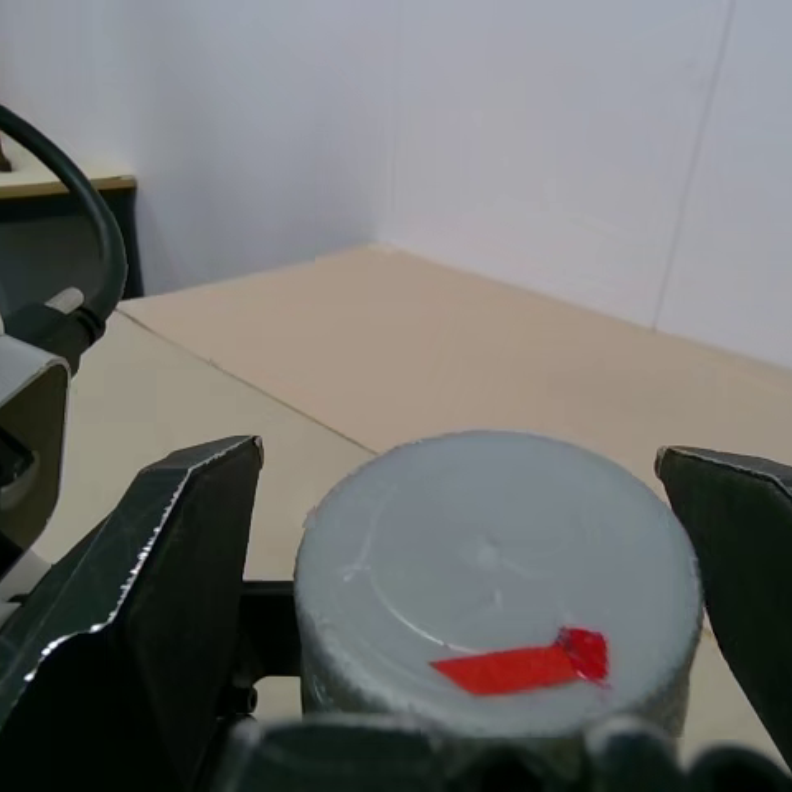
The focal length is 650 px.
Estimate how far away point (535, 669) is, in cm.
6.0
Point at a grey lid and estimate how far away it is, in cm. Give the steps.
Pixel: (474, 543)
Edge pixels: (296, 584), (698, 584)
Span in the image = 698 − 296 = 402 px
True span ≈ 4.5 cm
Distance = focal length × true span ÷ span in the image = 650 × 4.5 ÷ 402 = 7.3 cm
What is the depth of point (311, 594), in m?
0.074
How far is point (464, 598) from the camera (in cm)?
6.9
